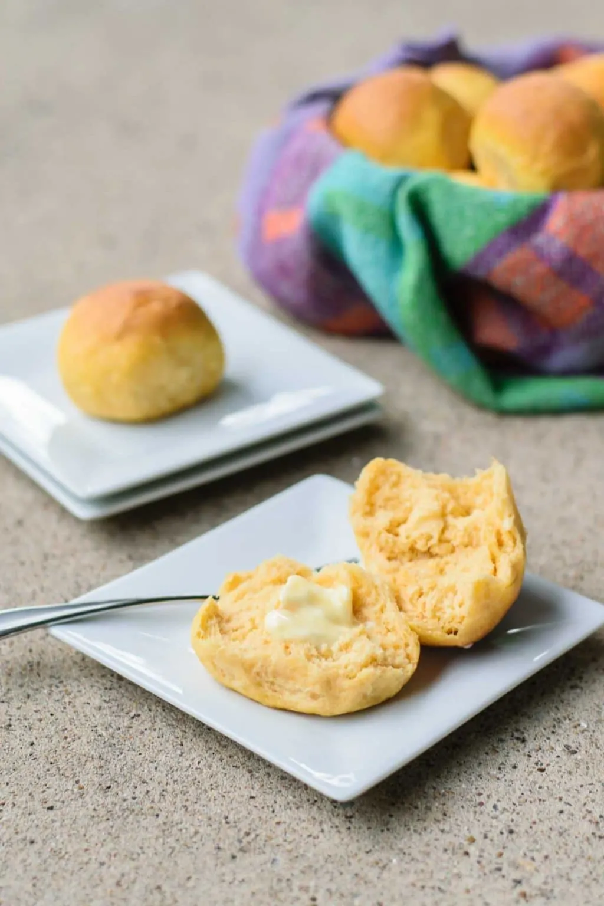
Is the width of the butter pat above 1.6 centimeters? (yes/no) yes
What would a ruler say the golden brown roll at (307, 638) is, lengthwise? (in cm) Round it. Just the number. 7
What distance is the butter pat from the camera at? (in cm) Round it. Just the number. 57
